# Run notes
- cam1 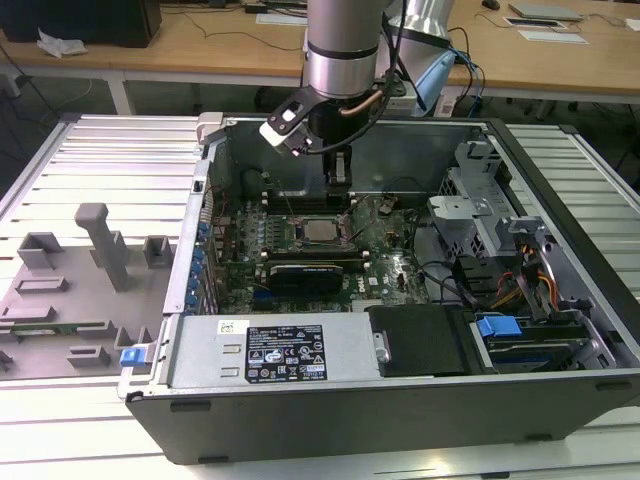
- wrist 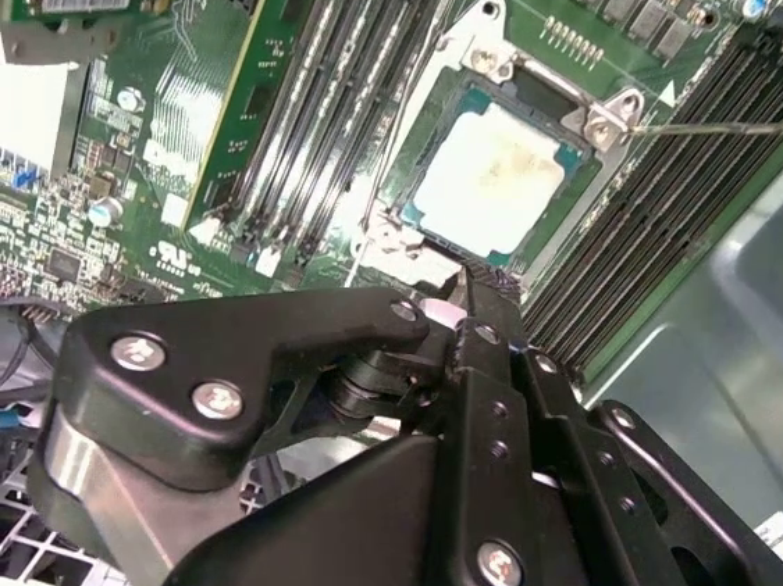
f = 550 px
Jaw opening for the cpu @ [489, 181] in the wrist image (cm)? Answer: 4.3 cm
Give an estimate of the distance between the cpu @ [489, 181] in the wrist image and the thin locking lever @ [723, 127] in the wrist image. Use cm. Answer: 8.1 cm
